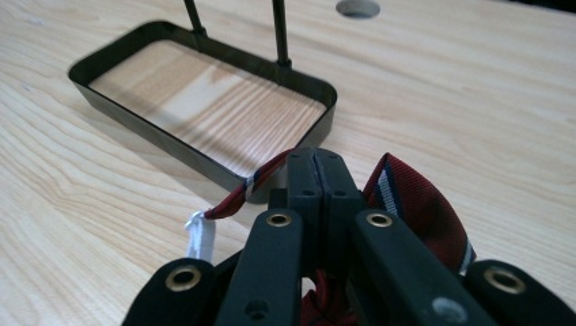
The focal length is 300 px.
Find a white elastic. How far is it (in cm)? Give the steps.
Position in the image: (200, 227)
Endpoints: (189, 234), (213, 237)
Size in pixels = sqrt((213 - 189)^2 + (237 - 234)^2) = 24 px
True size: about 1.4 cm
Distance = focal length * true size / size in pixels = 300 * 1.4 / 24 = 17.5 cm
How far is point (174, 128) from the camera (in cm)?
21.8
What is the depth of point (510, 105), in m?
0.233
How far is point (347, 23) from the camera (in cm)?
31.3
